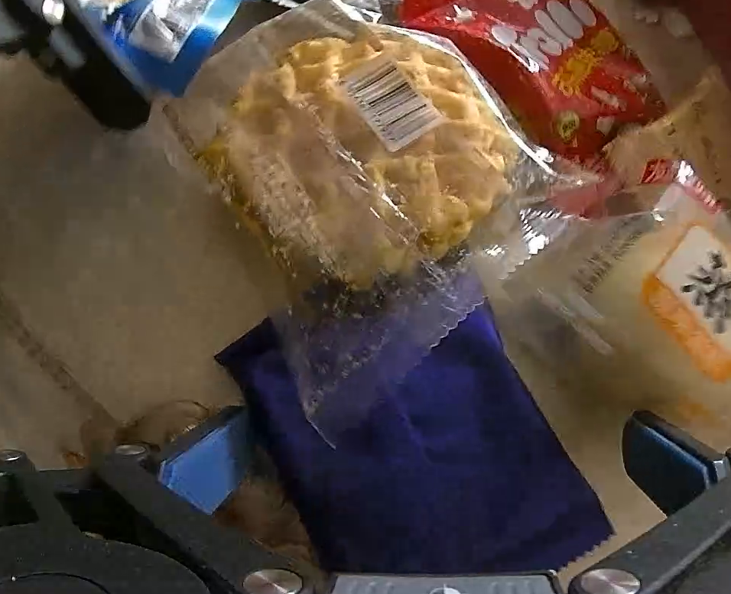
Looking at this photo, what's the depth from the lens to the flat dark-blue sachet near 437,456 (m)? I'd say 0.139 m.
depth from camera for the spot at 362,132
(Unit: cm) The depth is 14.1 cm.
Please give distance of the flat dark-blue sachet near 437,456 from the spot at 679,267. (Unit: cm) Somewhere around 7.8 cm.
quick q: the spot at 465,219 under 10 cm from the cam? no
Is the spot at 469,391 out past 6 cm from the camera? yes
